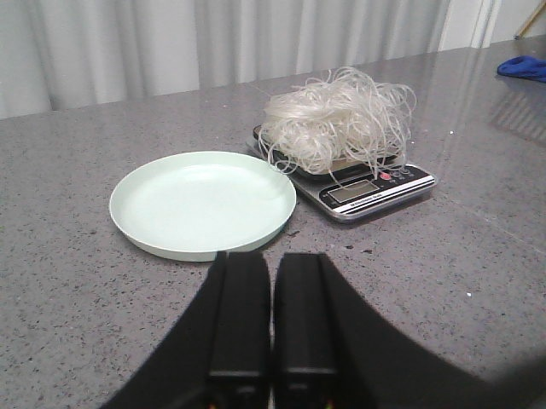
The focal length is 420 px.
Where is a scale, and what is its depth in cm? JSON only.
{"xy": [364, 195], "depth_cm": 42.8}
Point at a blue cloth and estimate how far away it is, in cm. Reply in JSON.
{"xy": [525, 67], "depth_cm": 87.8}
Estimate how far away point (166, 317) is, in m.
0.31
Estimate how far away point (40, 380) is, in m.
0.27
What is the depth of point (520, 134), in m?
0.62
